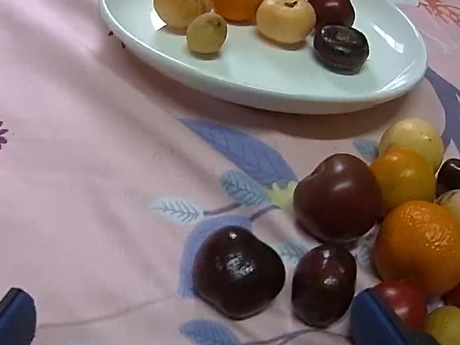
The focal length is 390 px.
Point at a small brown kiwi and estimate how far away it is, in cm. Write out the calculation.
Position in the image: (206, 33)
Edges: (186, 33), (227, 33)
Size in pixels = 227 - 186 = 41 px
Physical size: about 2.7 cm
Distance = focal length * physical size / size in pixels = 390 * 2.7 / 41 = 25.7 cm
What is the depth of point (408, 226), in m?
0.142
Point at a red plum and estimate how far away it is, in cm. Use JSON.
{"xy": [330, 7], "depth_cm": 26.9}
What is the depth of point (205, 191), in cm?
18.8
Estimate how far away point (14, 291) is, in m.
0.105
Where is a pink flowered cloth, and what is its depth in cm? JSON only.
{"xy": [0, 170], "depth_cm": 18.8}
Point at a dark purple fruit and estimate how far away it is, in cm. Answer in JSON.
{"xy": [340, 47], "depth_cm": 25.0}
